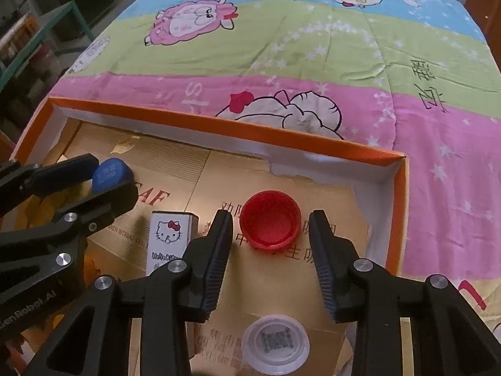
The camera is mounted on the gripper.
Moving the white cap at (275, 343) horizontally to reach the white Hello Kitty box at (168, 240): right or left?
left
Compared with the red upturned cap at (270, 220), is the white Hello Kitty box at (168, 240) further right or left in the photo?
left
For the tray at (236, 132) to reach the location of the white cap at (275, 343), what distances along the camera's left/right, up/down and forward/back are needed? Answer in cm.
right 2.1 centimeters; down 10.1 centimeters; back 4.0 centimeters
